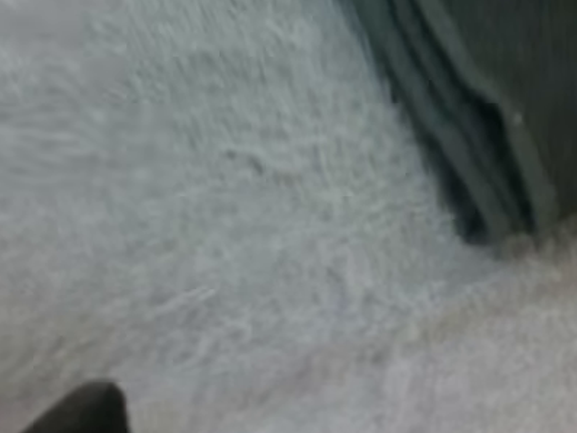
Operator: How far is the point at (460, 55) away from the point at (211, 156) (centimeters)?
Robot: 9.3 cm
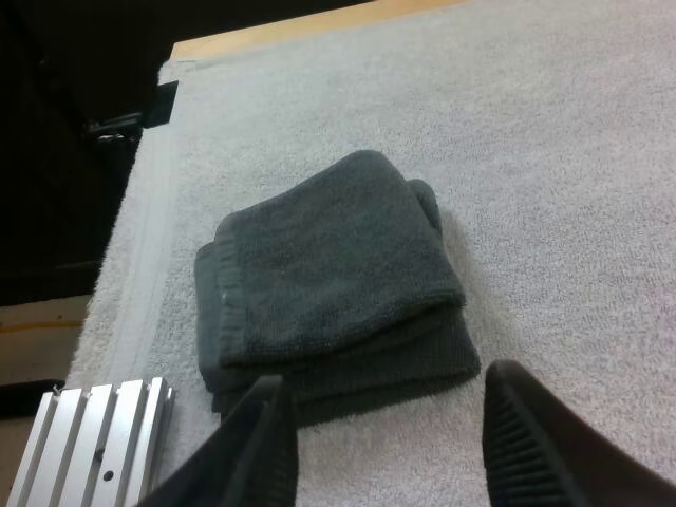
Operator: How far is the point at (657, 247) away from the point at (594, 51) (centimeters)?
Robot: 22.4 cm
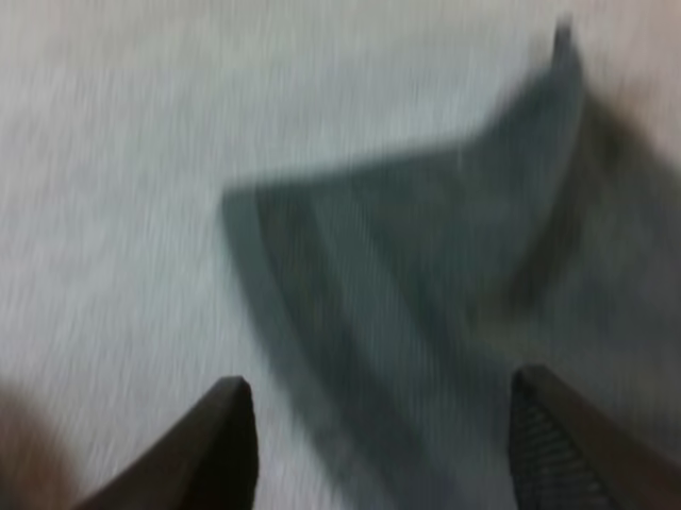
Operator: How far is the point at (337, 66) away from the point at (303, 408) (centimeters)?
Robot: 17.3 cm
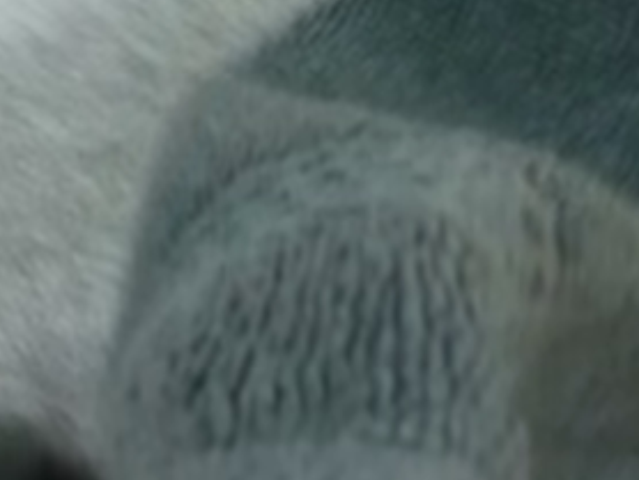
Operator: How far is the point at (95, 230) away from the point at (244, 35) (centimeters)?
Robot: 4.3 cm
